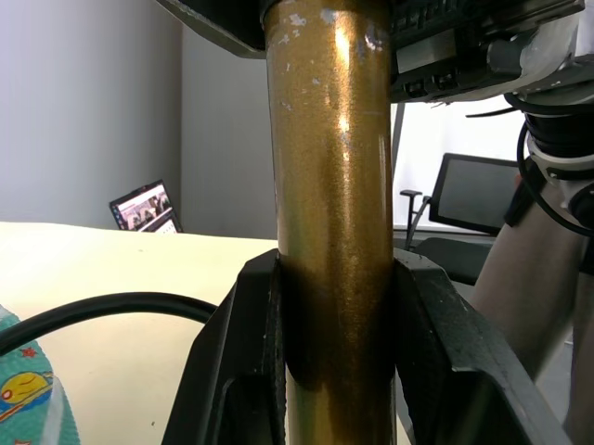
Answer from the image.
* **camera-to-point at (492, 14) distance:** 9 cm
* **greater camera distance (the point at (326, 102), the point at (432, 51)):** the point at (432, 51)
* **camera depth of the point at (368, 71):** 8 cm
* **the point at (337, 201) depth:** 8 cm
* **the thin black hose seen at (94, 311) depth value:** 13 cm
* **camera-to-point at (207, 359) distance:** 6 cm
